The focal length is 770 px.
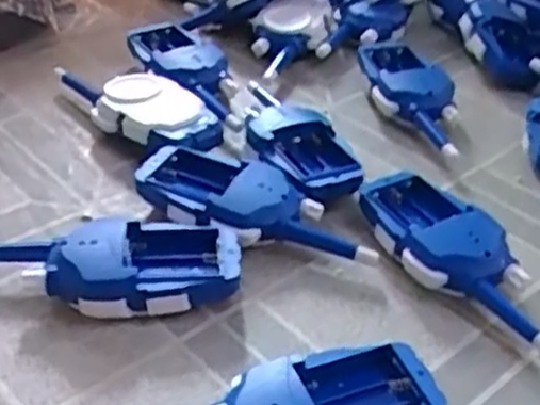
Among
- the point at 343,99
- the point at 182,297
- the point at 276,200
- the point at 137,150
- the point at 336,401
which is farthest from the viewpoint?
the point at 343,99

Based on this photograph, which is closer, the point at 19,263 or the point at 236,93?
the point at 19,263

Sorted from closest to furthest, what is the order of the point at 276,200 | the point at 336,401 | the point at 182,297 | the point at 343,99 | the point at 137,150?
the point at 336,401
the point at 182,297
the point at 276,200
the point at 137,150
the point at 343,99

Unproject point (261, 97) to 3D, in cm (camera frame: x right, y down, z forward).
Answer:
(-0.7, -8.2, 60.0)

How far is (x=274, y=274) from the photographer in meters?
0.467

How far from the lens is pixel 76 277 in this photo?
41.5 cm

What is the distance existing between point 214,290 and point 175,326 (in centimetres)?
2.9

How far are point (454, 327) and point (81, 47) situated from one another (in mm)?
404

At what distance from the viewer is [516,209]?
1.681ft

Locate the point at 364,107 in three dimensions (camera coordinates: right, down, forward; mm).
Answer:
(76, -76, 609)

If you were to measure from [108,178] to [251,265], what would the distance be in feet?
0.427

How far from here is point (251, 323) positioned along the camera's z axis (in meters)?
0.434

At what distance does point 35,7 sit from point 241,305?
32.7 centimetres

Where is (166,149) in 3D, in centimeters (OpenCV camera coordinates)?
(-6.8, -3.5, 50.6)

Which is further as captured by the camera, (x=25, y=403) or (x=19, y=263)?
(x=19, y=263)

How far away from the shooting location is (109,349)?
0.416m

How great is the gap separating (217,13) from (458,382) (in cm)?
39.4

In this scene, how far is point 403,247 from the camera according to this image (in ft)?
1.490

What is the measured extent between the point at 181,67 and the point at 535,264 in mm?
293

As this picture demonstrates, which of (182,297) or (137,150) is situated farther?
(137,150)

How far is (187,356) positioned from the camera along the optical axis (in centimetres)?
41.5

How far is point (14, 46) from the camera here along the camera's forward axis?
63.3cm

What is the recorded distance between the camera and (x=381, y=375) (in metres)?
0.378
